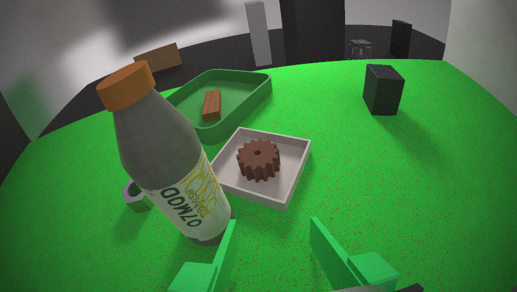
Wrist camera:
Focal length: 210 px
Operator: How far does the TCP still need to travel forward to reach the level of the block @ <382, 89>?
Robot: 8.1 cm
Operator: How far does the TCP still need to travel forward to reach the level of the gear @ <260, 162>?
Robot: 4.5 cm
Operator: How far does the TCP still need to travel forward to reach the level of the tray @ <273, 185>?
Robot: 5.0 cm
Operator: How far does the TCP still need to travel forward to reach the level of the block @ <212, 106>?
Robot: 15.3 cm
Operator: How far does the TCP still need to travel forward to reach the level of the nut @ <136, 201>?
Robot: 3.5 cm
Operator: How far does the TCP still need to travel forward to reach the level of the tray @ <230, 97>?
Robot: 19.3 cm
